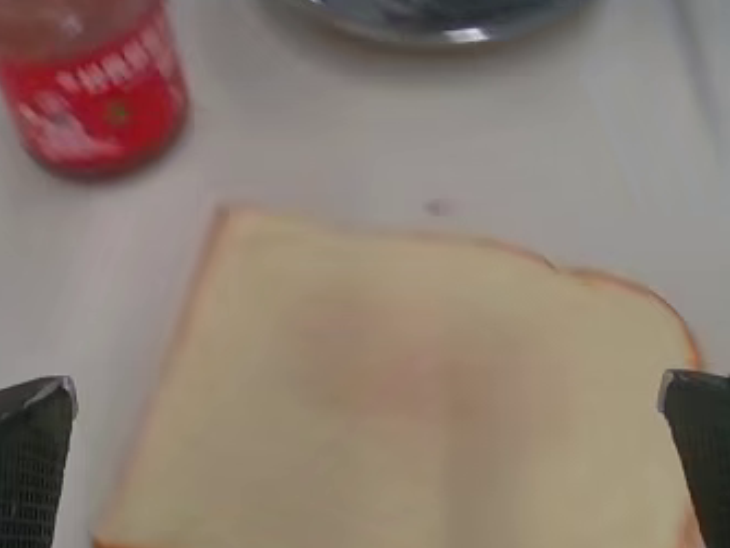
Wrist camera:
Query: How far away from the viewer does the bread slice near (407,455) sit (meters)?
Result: Around 0.210 meters.
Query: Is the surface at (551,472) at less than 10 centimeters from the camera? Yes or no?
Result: No.
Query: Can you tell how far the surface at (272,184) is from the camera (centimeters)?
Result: Around 27.9 centimeters.
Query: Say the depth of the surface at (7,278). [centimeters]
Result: Around 26.1 centimeters.
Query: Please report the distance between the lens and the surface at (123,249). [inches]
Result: Around 10.5 inches.
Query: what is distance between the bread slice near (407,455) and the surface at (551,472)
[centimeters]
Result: Around 3.4 centimeters.
